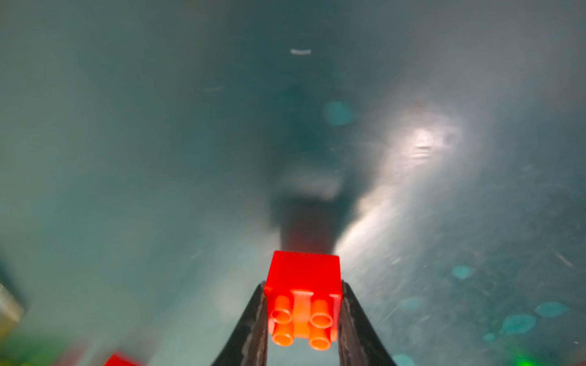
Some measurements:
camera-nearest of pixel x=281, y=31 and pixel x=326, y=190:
pixel x=281, y=31
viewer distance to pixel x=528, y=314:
111 millimetres
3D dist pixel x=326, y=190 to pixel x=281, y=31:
60 millimetres
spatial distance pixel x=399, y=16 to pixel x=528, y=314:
155 millimetres
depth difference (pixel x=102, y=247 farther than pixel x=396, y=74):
57 millimetres
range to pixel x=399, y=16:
65 millimetres
